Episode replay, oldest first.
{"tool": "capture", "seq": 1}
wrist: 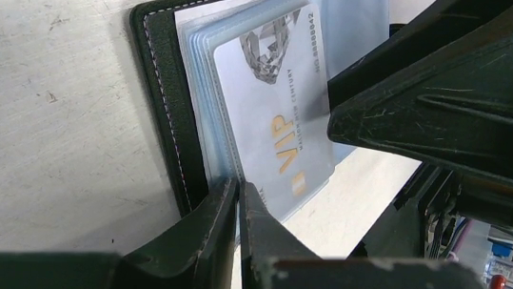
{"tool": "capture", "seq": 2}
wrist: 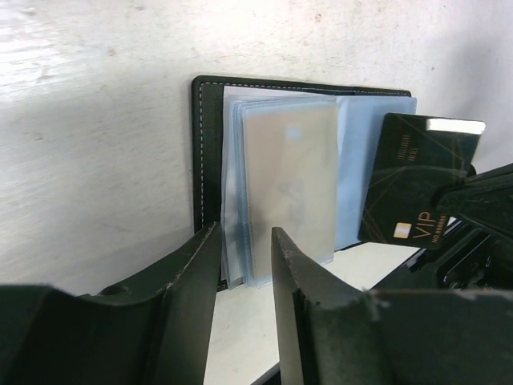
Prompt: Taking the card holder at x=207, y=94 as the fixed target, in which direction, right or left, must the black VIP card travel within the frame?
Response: Left

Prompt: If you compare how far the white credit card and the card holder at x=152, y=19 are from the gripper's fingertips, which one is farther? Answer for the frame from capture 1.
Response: The card holder

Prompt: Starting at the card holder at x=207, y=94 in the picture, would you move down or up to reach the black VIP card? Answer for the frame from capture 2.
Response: Down

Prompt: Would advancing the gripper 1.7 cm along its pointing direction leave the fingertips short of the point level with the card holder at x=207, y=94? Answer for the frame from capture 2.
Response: Yes

